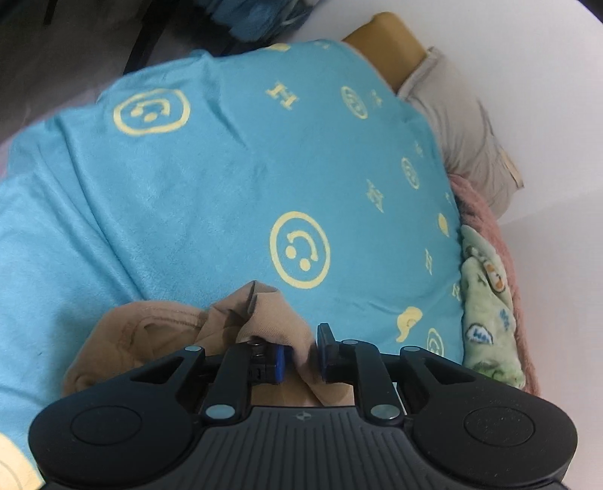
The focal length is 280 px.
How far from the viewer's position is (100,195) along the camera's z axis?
149 millimetres

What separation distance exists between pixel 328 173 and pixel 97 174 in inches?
10.25

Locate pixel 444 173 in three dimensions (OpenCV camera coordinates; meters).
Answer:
(0.452, -0.285, 0.790)

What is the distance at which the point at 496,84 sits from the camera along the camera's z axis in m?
0.719

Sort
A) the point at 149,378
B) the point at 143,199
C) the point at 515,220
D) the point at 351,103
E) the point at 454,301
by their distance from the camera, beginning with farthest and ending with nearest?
the point at 515,220 → the point at 454,301 → the point at 351,103 → the point at 143,199 → the point at 149,378

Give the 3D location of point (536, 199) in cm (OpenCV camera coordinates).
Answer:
(110.8, -29.7, 96.3)

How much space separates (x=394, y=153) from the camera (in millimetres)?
534

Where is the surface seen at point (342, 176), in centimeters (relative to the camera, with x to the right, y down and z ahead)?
(5.1, -11.4, 35.8)

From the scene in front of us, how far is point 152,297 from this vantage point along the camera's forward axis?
0.513ft

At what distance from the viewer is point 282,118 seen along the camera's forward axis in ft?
1.009

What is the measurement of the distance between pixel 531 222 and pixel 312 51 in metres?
1.229

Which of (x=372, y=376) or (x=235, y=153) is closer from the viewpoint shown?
(x=372, y=376)

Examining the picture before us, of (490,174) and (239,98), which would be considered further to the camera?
(490,174)

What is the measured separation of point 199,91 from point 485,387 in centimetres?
31.1

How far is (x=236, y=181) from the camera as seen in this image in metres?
0.232

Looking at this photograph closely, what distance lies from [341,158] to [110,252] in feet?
1.038

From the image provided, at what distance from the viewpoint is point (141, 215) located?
0.552 ft

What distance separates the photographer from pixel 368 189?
0.400 m

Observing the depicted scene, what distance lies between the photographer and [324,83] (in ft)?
1.378

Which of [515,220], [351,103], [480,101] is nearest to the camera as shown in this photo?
[351,103]

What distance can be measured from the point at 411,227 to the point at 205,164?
1.275ft

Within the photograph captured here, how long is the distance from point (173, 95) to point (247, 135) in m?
0.087
